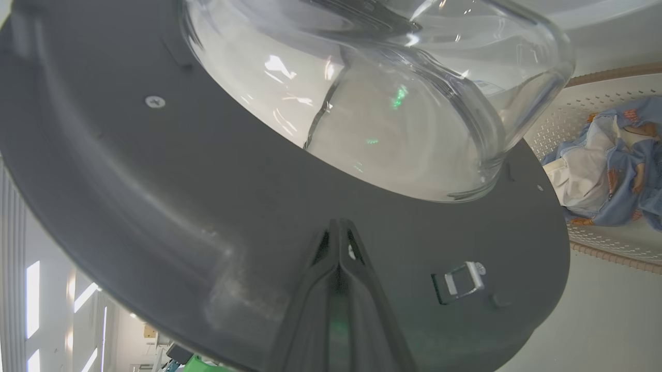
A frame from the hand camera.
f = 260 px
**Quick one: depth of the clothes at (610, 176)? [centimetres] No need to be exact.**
31 centimetres.

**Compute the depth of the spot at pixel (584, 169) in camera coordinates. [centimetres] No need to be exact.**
33 centimetres.

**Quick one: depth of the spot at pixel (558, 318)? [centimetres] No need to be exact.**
40 centimetres.

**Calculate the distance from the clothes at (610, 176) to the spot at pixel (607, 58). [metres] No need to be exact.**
0.15 metres.

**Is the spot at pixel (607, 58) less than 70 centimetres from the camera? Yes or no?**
Yes.

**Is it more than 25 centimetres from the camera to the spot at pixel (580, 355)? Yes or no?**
Yes.

